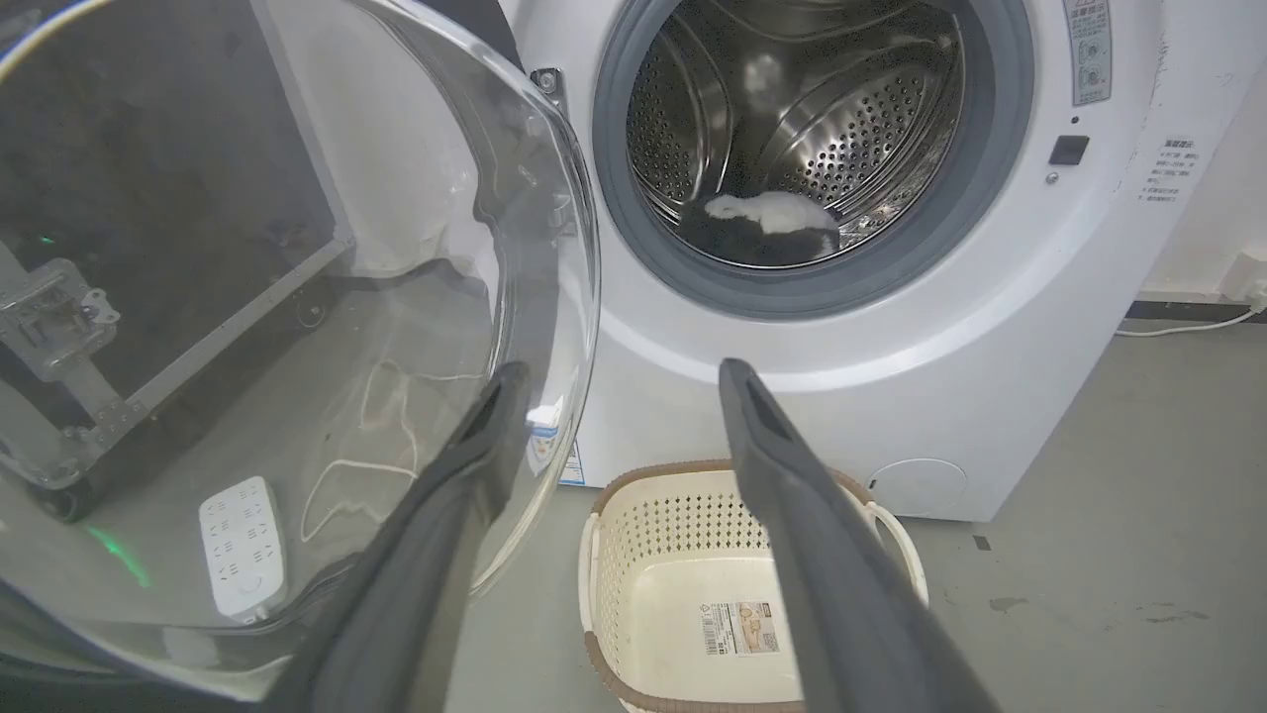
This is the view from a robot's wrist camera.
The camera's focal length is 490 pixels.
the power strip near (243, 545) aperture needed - 10.4 cm
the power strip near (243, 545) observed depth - 64.4 cm
